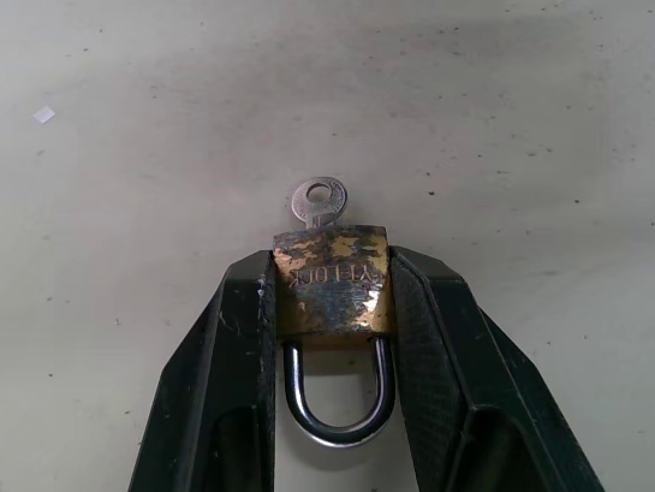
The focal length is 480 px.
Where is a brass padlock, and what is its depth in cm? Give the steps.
Location: (334, 285)
Edges: (329, 178), (341, 446)
Apparent size = √((341 - 329)² + (446 - 178)²) = 268 px
True size ≈ 5.4 cm
Distance = focal length · true size / apparent size = 480 · 5.4 / 268 = 9.7 cm
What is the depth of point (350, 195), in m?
0.112
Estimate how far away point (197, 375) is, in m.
0.066
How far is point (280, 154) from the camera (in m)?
0.119
